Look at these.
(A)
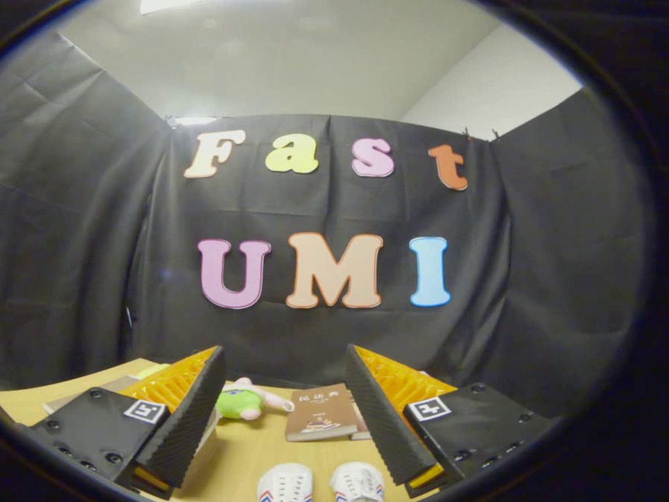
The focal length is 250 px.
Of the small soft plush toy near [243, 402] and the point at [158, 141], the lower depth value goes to the small soft plush toy near [243, 402].
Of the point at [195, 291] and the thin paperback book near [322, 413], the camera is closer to the thin paperback book near [322, 413].
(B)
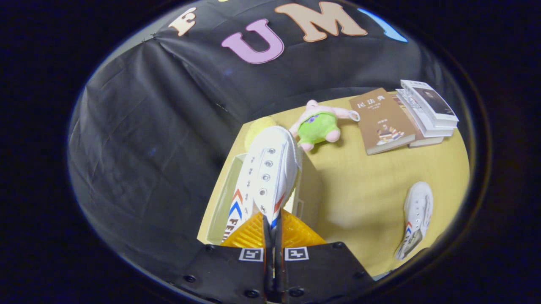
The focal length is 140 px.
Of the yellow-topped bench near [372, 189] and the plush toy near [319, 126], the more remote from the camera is the plush toy.
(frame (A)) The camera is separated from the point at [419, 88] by 167.3 cm.
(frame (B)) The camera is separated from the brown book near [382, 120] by 30.9 cm.
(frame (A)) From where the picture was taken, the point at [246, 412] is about 42.2 cm away.
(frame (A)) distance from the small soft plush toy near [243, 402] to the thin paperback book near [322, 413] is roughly 19.8 cm
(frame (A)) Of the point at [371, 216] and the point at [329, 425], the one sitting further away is the point at [371, 216].
